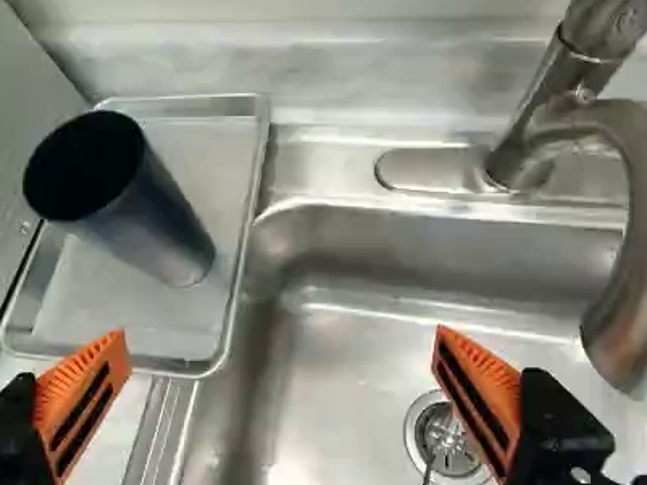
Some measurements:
1. Can you tell how far the metal tray seen at column 108, row 298 is from the camera (centimetres)?
37.2
2. From where the camera sits, does point column 521, row 219 lie nearer than the sink seen at column 312, row 464? (yes/no)
Yes.
3. Measured from the camera, is point column 607, row 350 farther than point column 460, row 232? (yes/no)
No.
4. From the camera's point of view, is point column 442, row 373 more than 40 centimeters away? (yes/no)
No.
5. Give me the range from the camera to point column 489, row 18. (in centimetres)
37.8
6. Can you tell how far point column 229, row 263 is from the camera (centimetres)?
38.8
7. Length of the straight line joining the sink seen at column 312, row 464 and the metal tray seen at column 108, row 298 (centimetres)?
31.8
